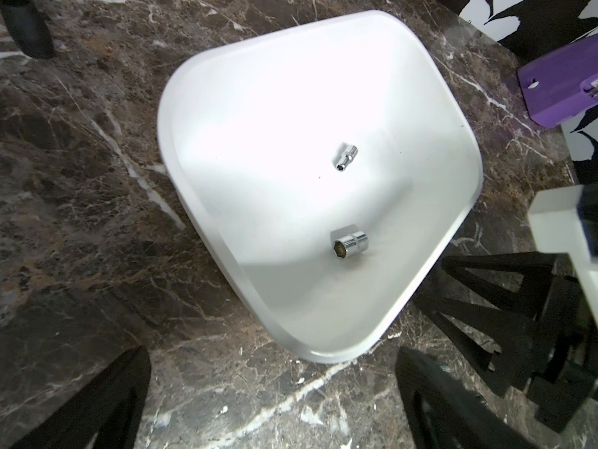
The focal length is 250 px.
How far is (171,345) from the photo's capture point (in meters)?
0.145

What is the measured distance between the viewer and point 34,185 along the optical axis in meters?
0.125

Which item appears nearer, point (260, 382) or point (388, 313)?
point (388, 313)

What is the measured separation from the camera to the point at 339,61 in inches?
8.54

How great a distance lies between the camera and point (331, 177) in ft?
0.749

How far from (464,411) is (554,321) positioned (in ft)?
0.498

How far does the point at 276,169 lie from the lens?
201 millimetres

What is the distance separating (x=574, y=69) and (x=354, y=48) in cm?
48.4

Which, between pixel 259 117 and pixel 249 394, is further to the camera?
pixel 259 117

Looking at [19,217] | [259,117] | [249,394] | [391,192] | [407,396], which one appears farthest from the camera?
[391,192]

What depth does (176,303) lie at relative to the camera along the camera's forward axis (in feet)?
0.493

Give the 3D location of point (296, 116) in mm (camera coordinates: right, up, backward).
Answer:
(-3, 89, -218)

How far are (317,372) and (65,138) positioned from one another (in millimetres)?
219

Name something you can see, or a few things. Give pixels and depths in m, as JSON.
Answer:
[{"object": "small socket", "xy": [344, 156], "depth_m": 0.236}, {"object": "storage box", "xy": [273, 97], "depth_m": 0.189}, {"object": "fat socket", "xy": [348, 246], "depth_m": 0.200}]

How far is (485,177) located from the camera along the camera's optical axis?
0.375m

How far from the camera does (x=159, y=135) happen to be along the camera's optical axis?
9.9cm

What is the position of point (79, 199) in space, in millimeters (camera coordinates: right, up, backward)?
(-128, 14, -135)

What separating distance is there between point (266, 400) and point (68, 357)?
115mm
